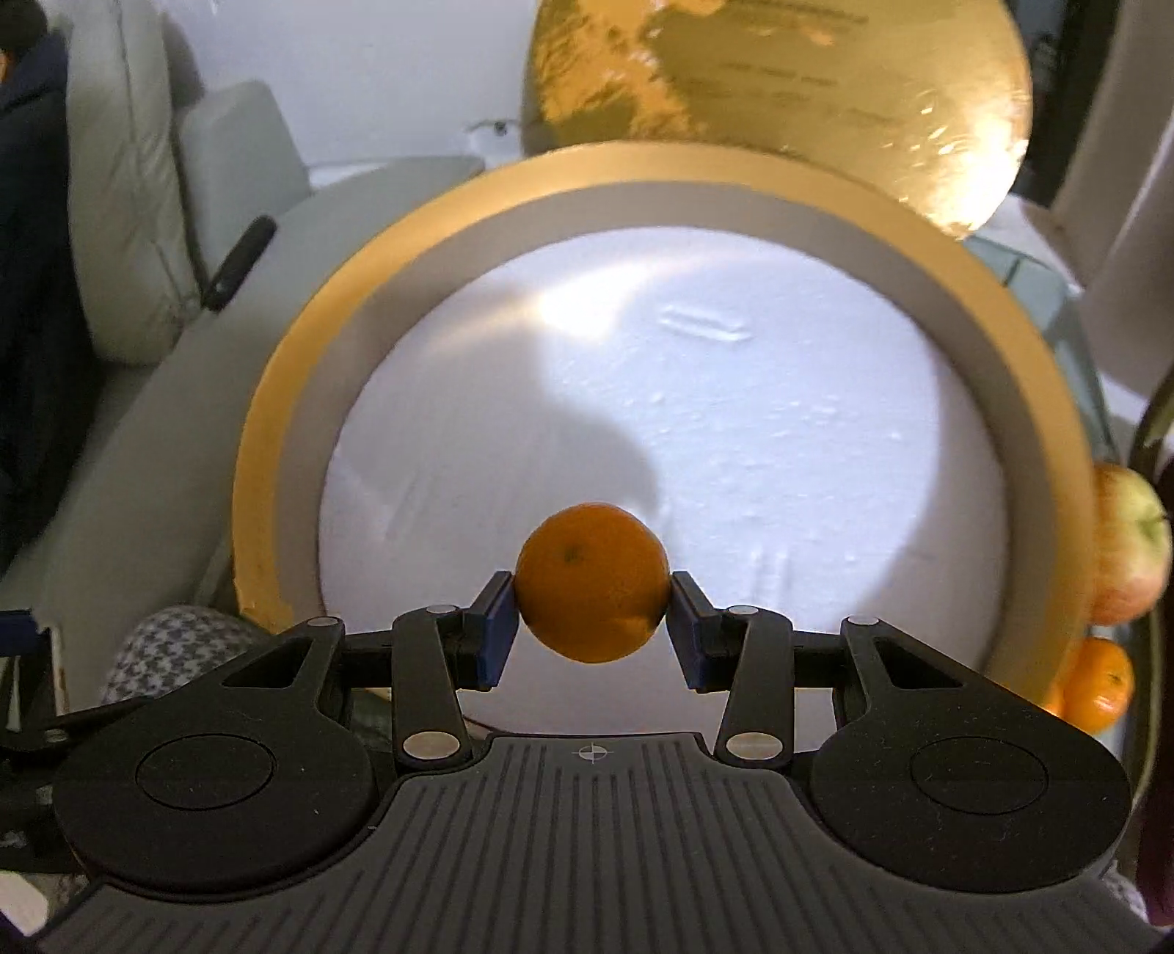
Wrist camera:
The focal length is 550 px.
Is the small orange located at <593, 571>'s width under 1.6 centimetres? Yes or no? No
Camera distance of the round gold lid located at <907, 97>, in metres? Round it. Estimated at 0.25 metres.
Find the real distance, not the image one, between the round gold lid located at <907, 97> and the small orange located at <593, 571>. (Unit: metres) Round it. Best guess: 0.35 metres.
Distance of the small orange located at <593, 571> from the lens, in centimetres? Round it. Somewhere near 13 centimetres.
